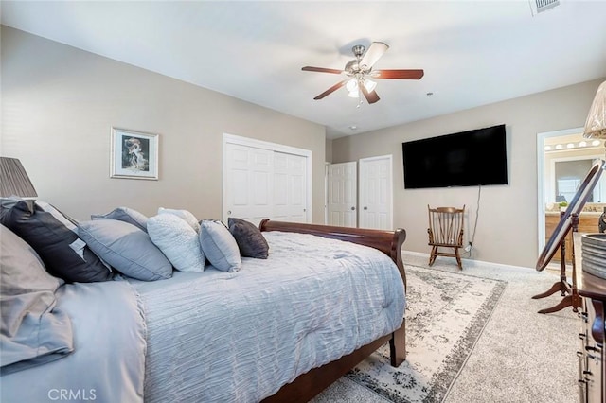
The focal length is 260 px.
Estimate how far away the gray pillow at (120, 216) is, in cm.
144.8
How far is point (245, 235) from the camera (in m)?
1.598
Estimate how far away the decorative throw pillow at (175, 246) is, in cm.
127.5
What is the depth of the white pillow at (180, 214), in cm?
164.1
